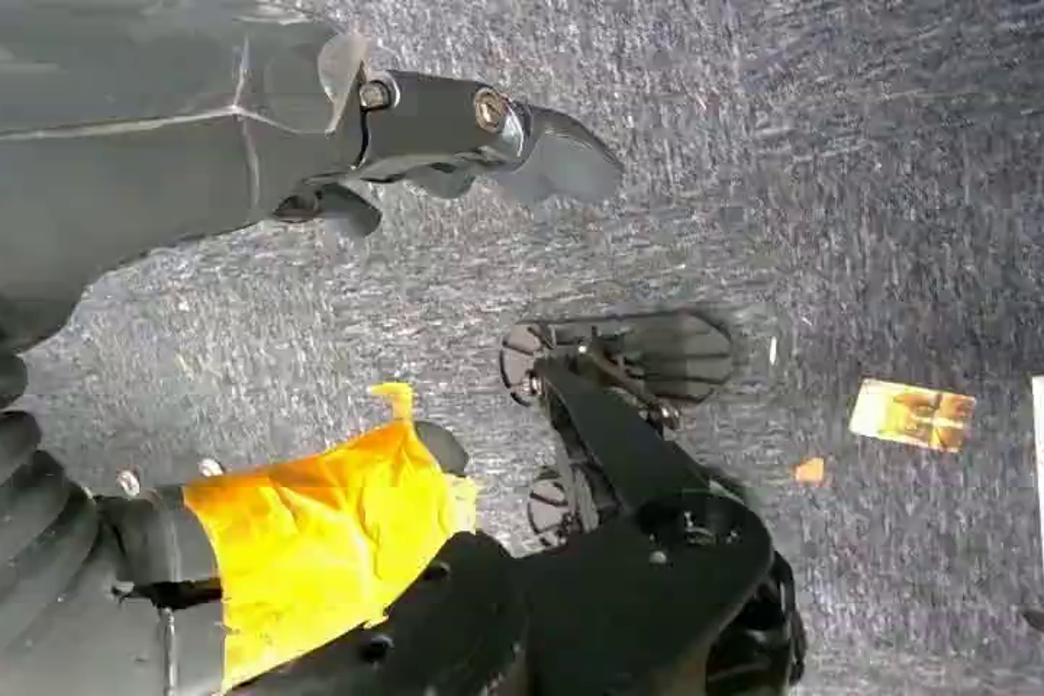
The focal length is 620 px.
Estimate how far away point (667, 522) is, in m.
0.292
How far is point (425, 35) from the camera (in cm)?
69.2
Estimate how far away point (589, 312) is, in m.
0.699
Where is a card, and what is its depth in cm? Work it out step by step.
Location: (912, 415)
Edges: (906, 443), (916, 386)
Size in the image = sqrt((916 - 906)^2 + (443 - 386)^2) = 58 px
Physical size: about 5.9 cm
Depth = focal length * physical size / size in the image = 620 * 5.9 / 58 = 63.1 cm
